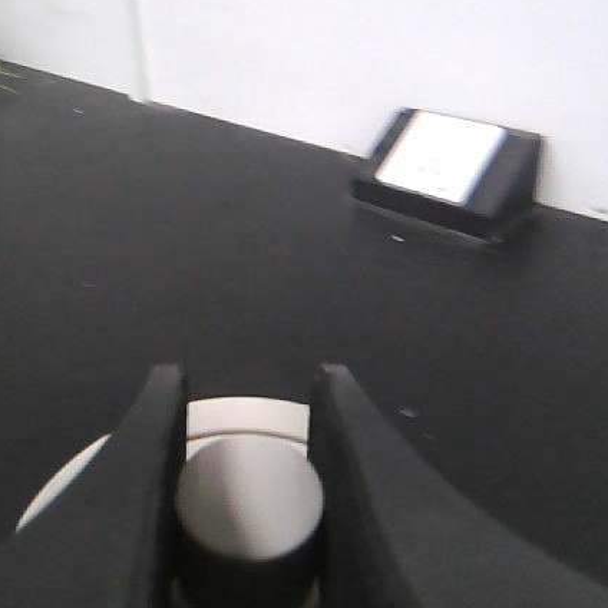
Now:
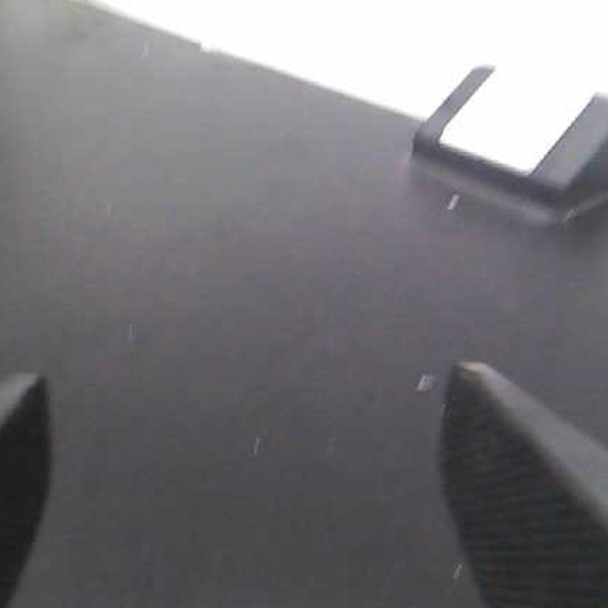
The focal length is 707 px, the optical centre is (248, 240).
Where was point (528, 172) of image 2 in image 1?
[459, 203]
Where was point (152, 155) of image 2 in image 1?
[112, 221]
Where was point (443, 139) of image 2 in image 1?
[380, 178]
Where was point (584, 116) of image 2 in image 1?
[498, 150]
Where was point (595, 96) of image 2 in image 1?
[505, 132]
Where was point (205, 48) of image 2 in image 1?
[135, 99]
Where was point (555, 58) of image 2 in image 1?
[465, 98]
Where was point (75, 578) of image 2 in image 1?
out of view
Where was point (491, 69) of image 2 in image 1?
[412, 111]
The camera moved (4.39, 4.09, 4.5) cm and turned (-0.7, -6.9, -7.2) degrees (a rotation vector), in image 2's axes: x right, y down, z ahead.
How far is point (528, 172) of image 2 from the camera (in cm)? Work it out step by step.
Same point in image 1: (459, 203)
Lens distortion: small
Corrected for the turn = (459, 203) rotated by (0.7, 6.9, 7.2) degrees = (559, 226)
Disparity in y = 226 − 172 = 54 px
Pixels from centre = 226 − 240 = -14 px
Depth = (focal length × move down − pixels from centre × move ahead) / disparity = (707 × 4.09 − (-14) × 4.5) / 54 = (2891.63 − (-63)) / 54 = 2954.63 / 54 = 54.7 cm
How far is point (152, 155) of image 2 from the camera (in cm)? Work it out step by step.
Same point in image 1: (112, 221)
Lens distortion: small
Corrected for the turn = (112, 221) rotated by (0.7, 6.9, 7.2) degrees = (202, 201)
Disparity in x = 202 − 152 = 50 px
Pixels from centre = 202 − 248 = -46 px
Depth = (focal length × move right − pixels from centre × move ahead) / disparity = (707 × 4.39 − (-46) × 4.5) / 50 = (3103.73 − (-207)) / 50 = 3310.73 / 50 = 66.2 cm
